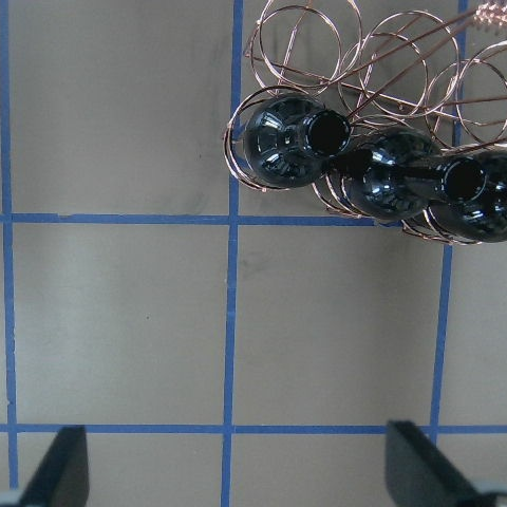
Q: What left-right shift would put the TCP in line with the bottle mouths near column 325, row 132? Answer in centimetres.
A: Right: 6.1 centimeters
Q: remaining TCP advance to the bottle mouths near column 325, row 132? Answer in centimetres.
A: 13.1 centimeters
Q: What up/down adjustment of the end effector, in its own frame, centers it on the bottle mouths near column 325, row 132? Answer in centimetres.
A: Up: 11.2 centimeters
